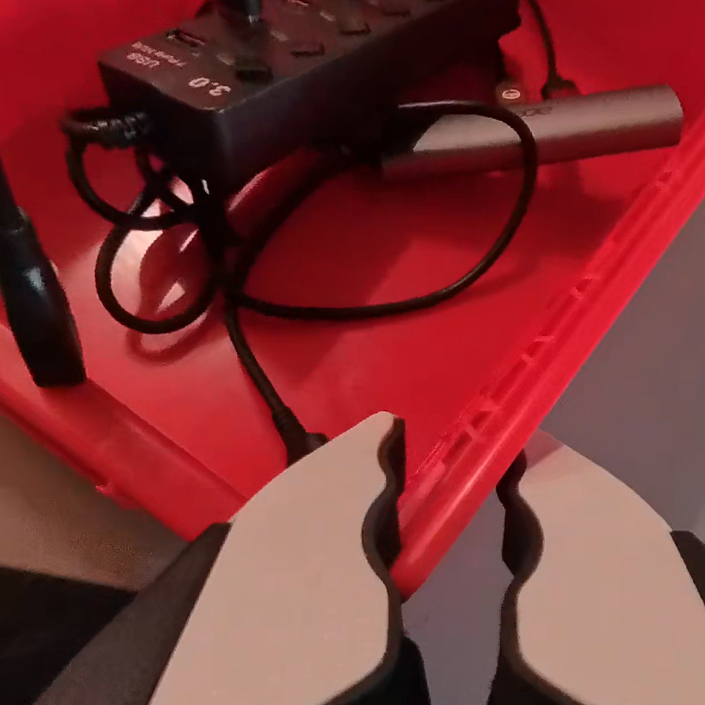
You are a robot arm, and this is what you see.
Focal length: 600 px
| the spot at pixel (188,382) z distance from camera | 20.9 cm |
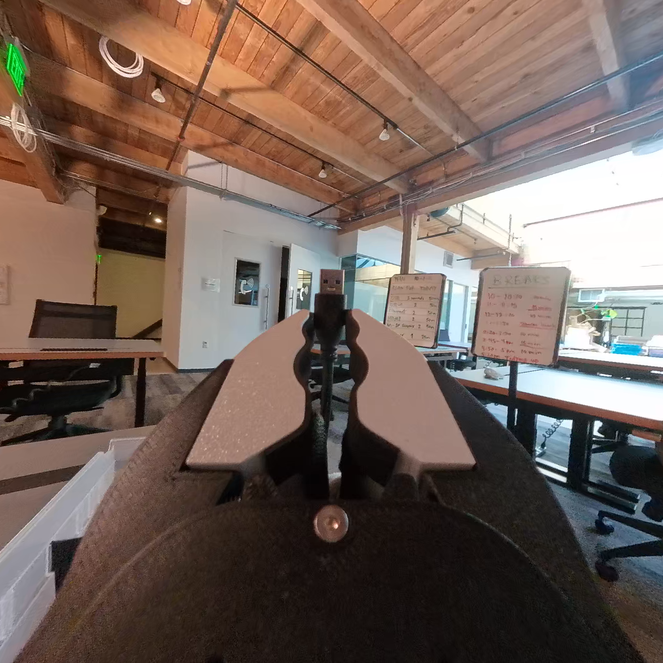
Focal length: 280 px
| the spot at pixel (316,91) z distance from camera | 302.0 cm |
